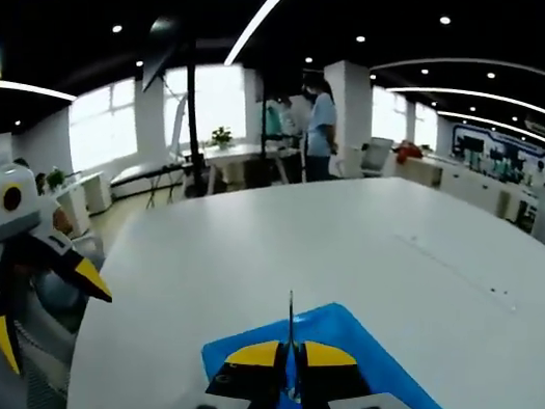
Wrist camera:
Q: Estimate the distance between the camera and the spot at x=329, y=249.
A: About 0.354 metres.
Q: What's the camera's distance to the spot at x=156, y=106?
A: About 3.462 metres.
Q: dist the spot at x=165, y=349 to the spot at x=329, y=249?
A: About 0.287 metres.
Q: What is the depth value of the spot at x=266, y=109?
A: About 1.733 metres.
